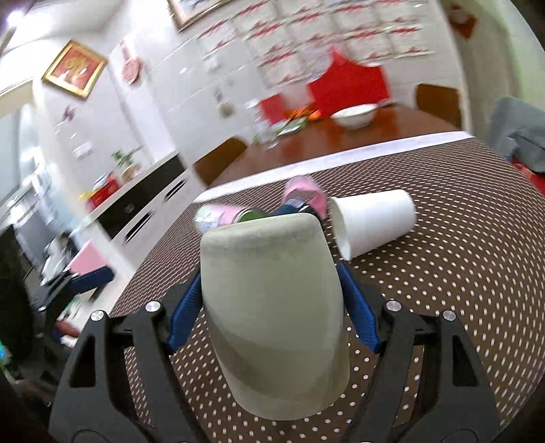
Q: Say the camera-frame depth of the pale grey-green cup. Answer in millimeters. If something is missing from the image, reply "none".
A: 78 mm.
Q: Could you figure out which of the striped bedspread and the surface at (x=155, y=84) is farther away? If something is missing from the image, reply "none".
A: none
